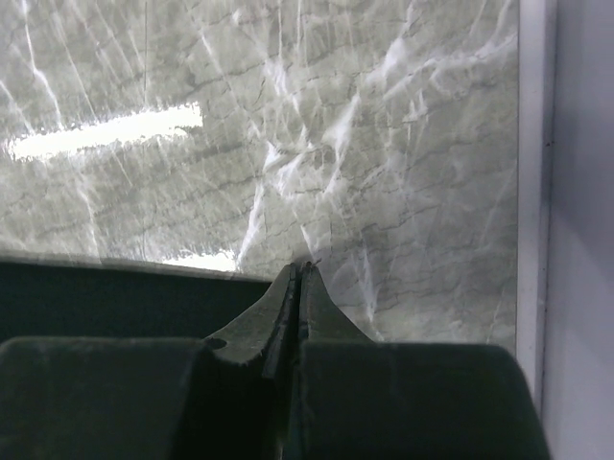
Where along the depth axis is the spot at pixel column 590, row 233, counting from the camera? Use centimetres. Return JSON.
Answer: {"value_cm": 13.5}
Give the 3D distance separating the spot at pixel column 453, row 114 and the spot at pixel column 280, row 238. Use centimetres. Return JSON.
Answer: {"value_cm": 7.6}
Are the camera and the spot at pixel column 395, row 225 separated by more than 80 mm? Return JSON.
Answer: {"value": true}
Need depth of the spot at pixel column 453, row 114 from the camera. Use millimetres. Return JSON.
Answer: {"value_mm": 129}
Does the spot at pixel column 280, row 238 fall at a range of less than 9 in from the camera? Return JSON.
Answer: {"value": true}
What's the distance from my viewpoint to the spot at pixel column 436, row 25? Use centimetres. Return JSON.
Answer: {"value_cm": 12.0}
